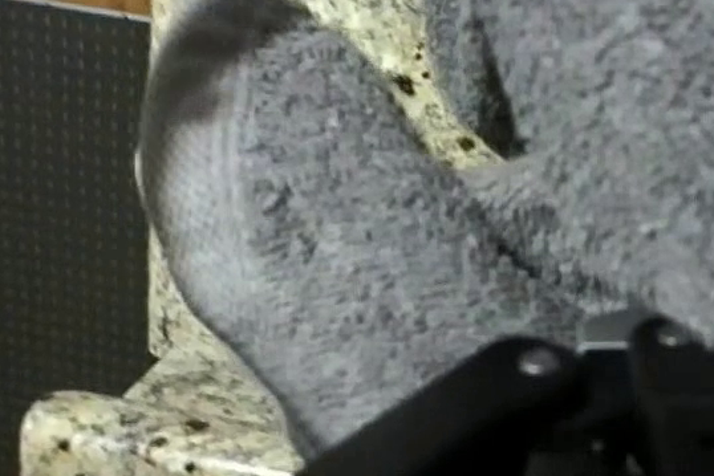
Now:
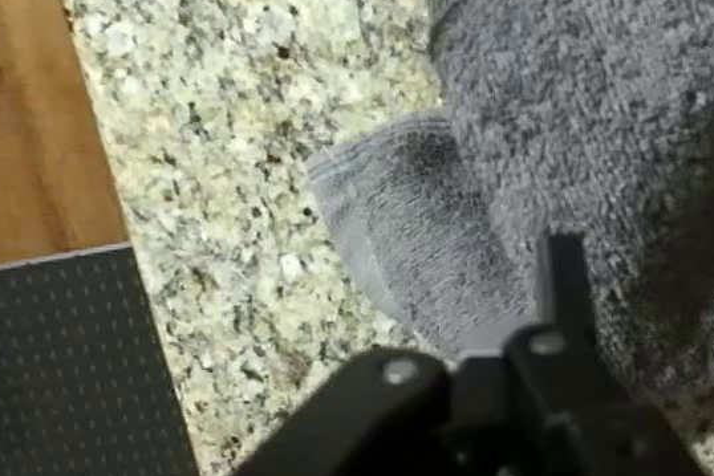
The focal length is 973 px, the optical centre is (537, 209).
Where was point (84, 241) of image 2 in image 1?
out of view
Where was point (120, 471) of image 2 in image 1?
[32, 210]
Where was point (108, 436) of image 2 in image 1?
[29, 176]
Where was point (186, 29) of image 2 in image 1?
out of view
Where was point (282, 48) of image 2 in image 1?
out of view
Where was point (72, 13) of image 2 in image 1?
out of view
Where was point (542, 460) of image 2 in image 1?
on the gripper
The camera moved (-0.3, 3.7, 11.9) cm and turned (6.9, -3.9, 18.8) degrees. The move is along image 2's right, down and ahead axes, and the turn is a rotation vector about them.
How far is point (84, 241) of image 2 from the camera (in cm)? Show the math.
In image 1: out of view, so can't triangulate
Depth by eye ≈ 132.9 cm
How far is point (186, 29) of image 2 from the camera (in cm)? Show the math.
In image 1: out of view, so can't triangulate
Depth by eye ≈ 36.1 cm
